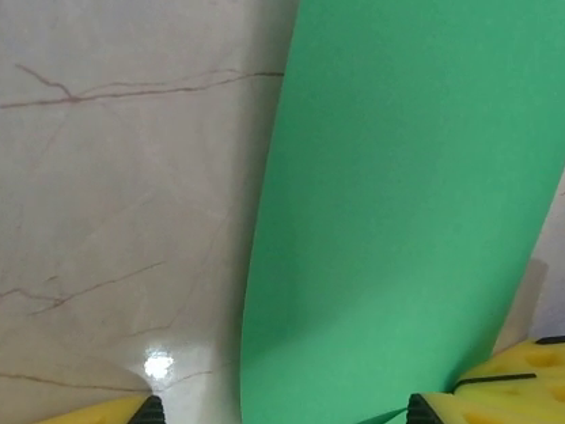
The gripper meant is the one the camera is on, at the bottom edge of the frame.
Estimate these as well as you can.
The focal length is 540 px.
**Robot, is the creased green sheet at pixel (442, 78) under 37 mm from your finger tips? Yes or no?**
no

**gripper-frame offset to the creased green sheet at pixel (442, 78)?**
right: 33 mm / up: 50 mm / forward: 43 mm

